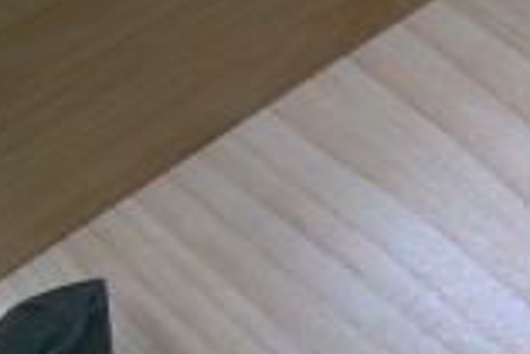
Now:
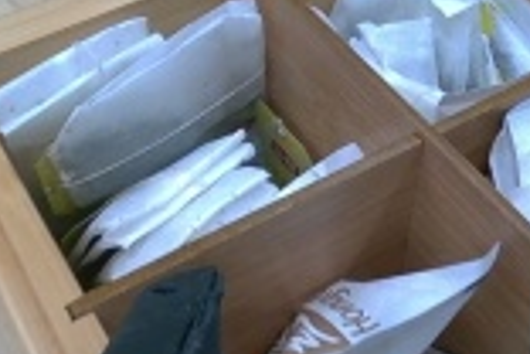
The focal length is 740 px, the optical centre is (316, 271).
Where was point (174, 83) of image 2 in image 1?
out of view
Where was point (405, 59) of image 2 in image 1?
out of view
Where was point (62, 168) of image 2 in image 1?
out of view
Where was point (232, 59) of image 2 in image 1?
out of view
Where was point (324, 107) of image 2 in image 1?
out of view
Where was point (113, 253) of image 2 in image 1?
out of view
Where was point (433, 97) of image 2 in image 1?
out of view
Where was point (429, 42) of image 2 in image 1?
out of view
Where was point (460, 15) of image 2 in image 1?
out of view
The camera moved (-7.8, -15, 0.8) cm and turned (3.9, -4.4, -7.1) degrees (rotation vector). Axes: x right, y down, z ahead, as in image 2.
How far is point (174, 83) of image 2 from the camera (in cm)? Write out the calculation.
In image 1: out of view, so can't triangulate
Depth ~ 16.4 cm
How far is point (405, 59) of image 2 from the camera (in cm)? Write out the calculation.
In image 1: out of view, so can't triangulate
Depth ~ 17.2 cm
